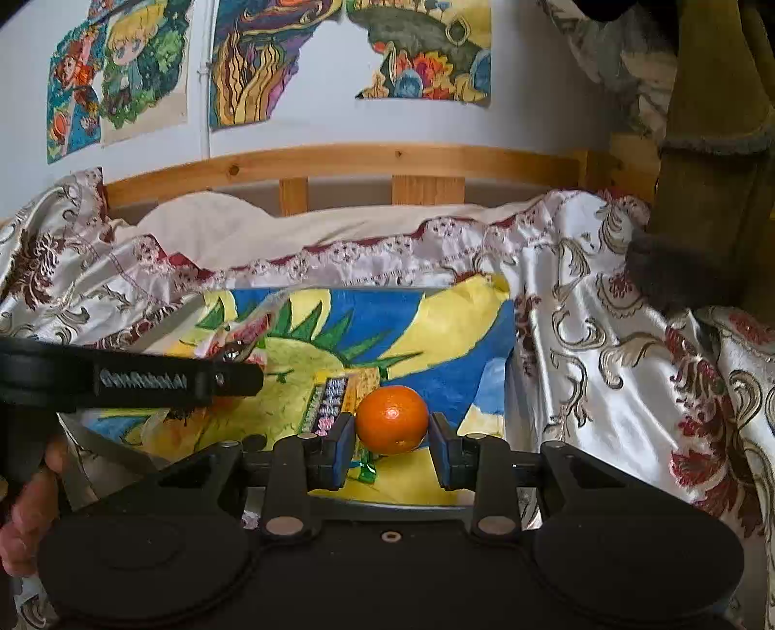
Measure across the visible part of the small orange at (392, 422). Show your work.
Real span ≈ 2.8 cm
Edge pixels: (392, 385), (392, 455)
Apparent span = 455 − 385 = 70 px
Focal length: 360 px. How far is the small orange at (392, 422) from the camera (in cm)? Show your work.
Distance = focal length × real span ÷ apparent span = 360 × 2.8 ÷ 70 = 14.4 cm
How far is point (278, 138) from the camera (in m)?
0.568
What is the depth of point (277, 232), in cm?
51.4
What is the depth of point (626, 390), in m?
0.238
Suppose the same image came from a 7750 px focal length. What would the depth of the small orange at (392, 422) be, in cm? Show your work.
Distance = focal length × real span ÷ apparent span = 7750 × 2.8 ÷ 70 = 310.0 cm
